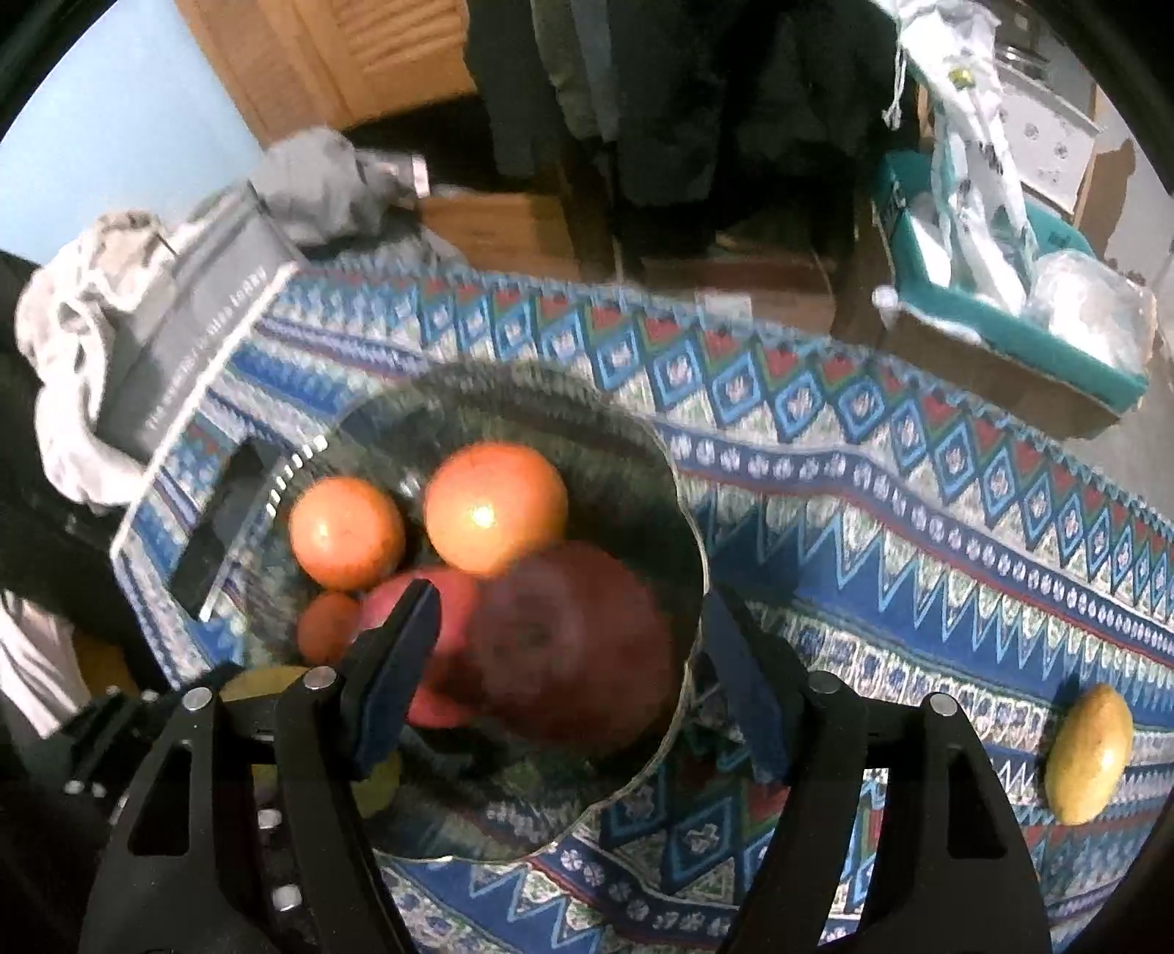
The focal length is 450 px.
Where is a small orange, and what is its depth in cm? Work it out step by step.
Pixel: (495, 501)
Edge pixels: (429, 537), (556, 469)
Size in pixels = √((556 − 429)² + (537 − 469)²) = 144 px
Real size ≈ 6.5 cm
Depth = focal length × real size ÷ size in pixels = 450 × 6.5 ÷ 144 = 20.3 cm
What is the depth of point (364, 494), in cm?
21.9
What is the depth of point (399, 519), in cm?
23.1
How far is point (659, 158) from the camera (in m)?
0.359
